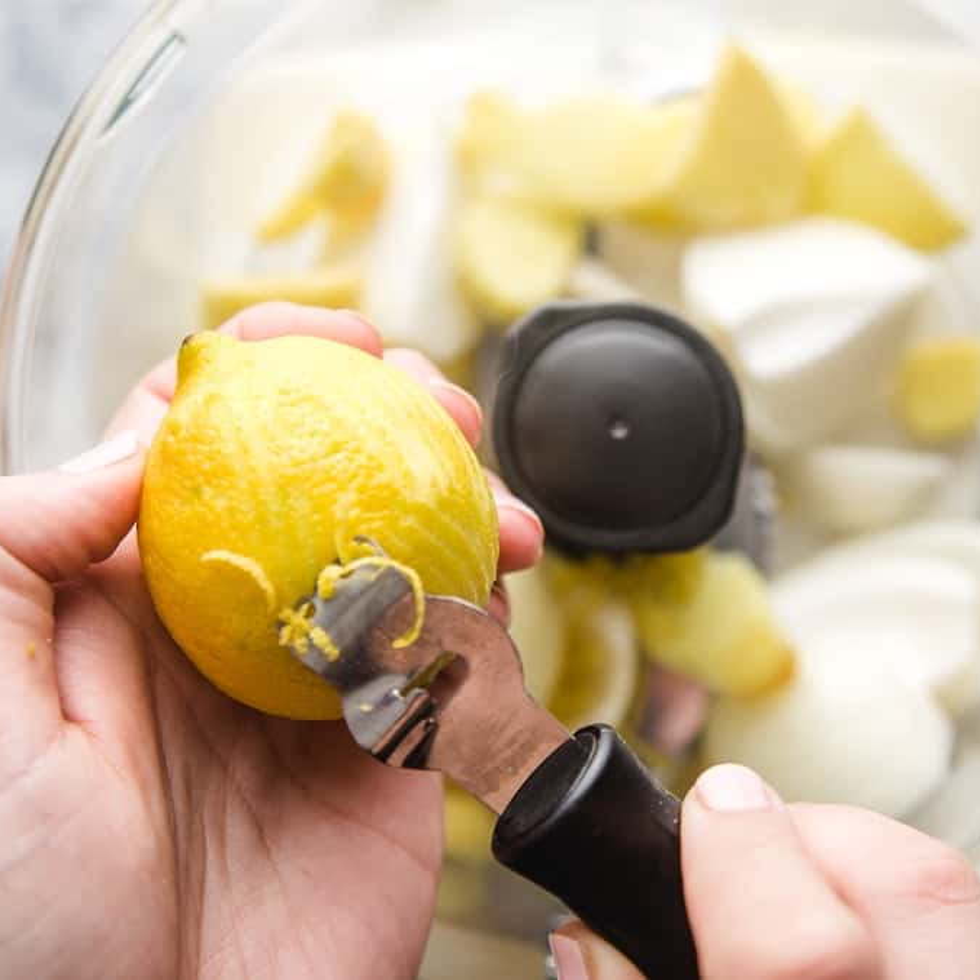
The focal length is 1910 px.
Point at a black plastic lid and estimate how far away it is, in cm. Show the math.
Location: (617, 427)
Edge pixels: (523, 320), (712, 536)
Apparent size = sqrt((712 - 523)^2 + (536 - 320)^2) = 287 px
Actual size ≈ 5.2 cm
Distance = focal length * actual size / apparent size = 1910 * 5.2 / 287 = 34.6 cm
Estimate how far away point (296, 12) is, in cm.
39.9
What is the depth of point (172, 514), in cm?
26.9
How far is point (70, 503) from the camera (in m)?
0.28
